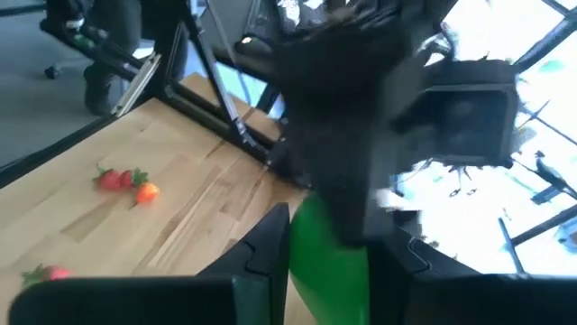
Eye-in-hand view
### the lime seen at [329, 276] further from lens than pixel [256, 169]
nope

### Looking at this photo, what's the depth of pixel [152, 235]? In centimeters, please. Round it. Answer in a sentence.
Its depth is about 46 centimeters.

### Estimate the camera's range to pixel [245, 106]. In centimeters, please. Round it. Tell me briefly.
81 centimeters or so.

